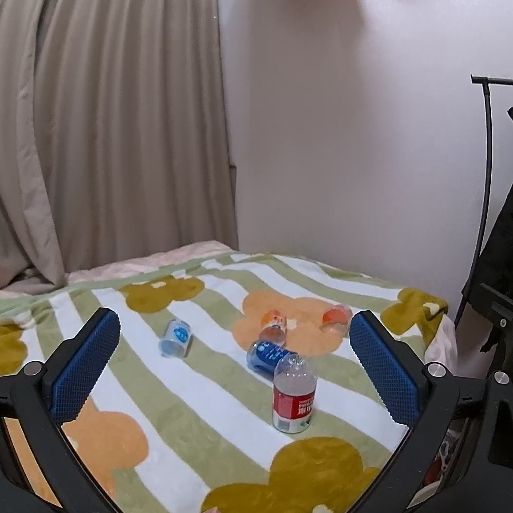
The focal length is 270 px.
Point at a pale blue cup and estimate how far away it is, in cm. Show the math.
Pixel: (175, 338)
Edge pixels: (163, 334), (190, 344)
Apparent size = √((190 - 163)² + (344 - 334)²) = 29 px
True size ≈ 5.9 cm
Depth = focal length · true size / apparent size = 270 · 5.9 / 29 = 54.9 cm
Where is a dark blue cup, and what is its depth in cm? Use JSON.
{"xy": [266, 355], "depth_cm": 46.4}
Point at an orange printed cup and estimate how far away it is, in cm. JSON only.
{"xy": [274, 323], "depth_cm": 56.3}
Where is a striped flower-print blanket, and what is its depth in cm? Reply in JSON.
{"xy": [156, 405], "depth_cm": 39.1}
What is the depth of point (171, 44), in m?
1.111
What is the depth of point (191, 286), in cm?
77.6
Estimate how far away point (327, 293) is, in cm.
72.8
